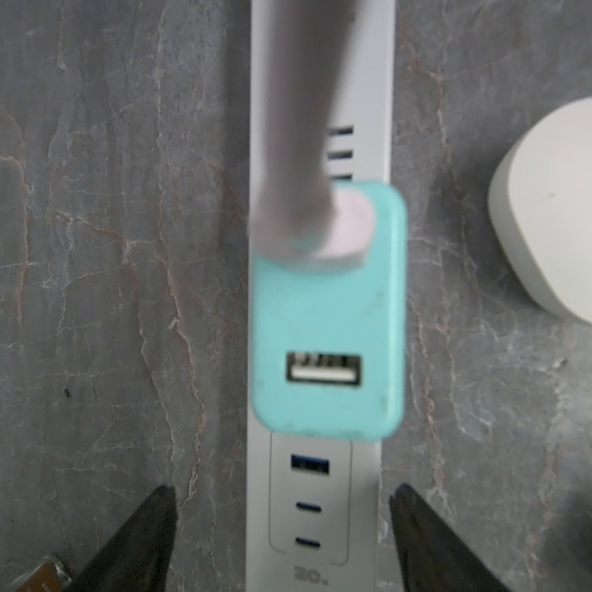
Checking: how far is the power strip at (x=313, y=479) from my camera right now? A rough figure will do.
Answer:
10 centimetres.
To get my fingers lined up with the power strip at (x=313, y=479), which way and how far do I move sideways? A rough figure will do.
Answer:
Right by 1 centimetre.
